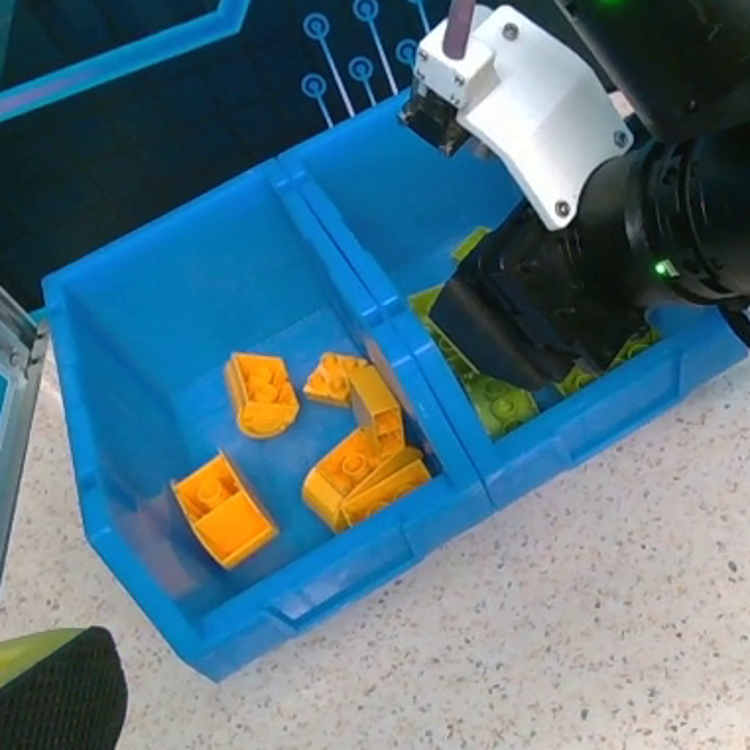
From the viewpoint of someone looking back toward the camera, is the orange lego at (233, 528) on their left or right?
right
I want to add a text label beside the orange lego at (233, 528) on its side away from the gripper. Should it go to the left or right of the orange lego at (233, 528)?
left
